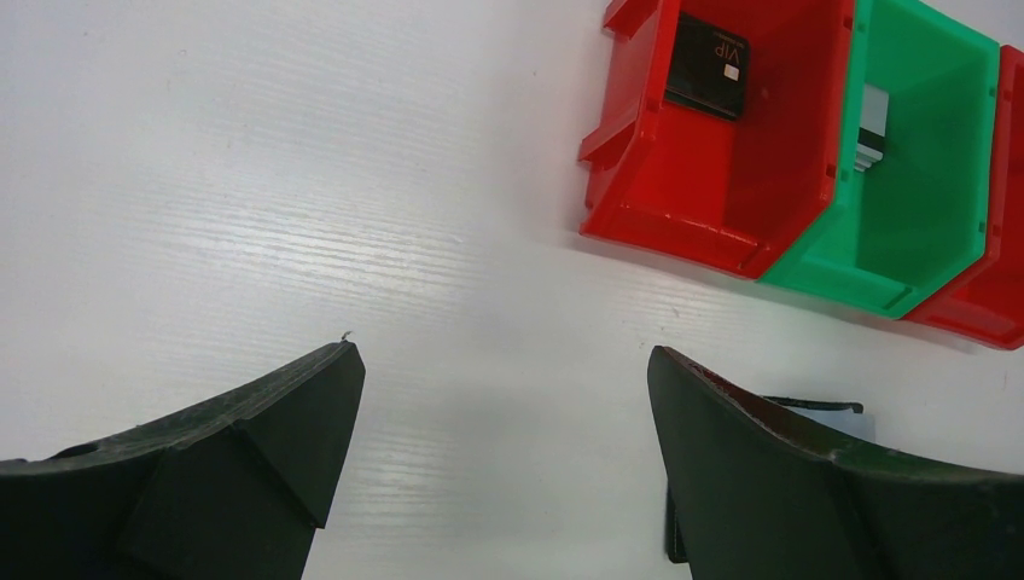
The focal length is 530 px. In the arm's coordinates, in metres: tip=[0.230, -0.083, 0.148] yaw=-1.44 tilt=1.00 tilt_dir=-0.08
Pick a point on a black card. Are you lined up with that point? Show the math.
Black card: pixel (709, 69)
Where the gripper would land if lowered straight down: (433, 346)
Offset right in the picture ≈ 0.176 m
Offset up in the picture ≈ 0.181 m
Picture right, in the arm's axes = (cos(yaw), sin(yaw)) = (cos(-1.44), sin(-1.44)) = (0.130, -0.991)
Picture up, in the arm's axes = (-sin(yaw), cos(yaw)) = (0.991, 0.130)
Move = offset right · picture right + offset up · picture up = 0.176 · (0.130, -0.991) + 0.181 · (0.991, 0.130) = (0.202, -0.151) m
Goal = tip + move = (0.230, -0.083) + (0.202, -0.151) = (0.432, -0.234) m
Distance to move = √(0.202² + (-0.151)²) = 0.252 m
Lined up (within 0.02 m)? 0.252 ≥ 0.02, so no
